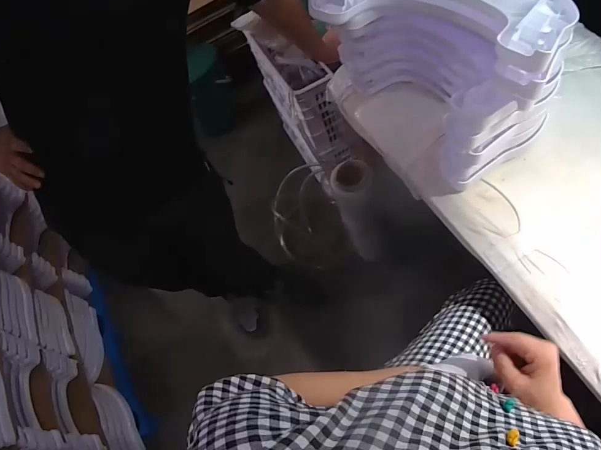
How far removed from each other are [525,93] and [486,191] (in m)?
0.249

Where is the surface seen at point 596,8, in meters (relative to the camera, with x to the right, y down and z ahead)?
(1.271, -0.956, 1.079)

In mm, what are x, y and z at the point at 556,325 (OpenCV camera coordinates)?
(377, 169, 469)

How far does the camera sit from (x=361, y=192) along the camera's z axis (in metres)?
1.009

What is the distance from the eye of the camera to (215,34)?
169.9 centimetres

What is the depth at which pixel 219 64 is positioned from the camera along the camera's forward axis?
175.2 cm

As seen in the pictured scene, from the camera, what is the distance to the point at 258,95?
167.0cm

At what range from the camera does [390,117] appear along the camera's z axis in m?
0.729

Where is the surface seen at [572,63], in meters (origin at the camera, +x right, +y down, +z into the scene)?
(0.613, -0.366, 0.644)

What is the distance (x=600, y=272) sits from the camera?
0.469 metres

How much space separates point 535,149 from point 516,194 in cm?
10.7

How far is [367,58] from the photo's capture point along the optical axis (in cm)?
66.5

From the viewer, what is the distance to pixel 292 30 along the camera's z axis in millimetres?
658

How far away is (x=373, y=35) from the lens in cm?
61.7
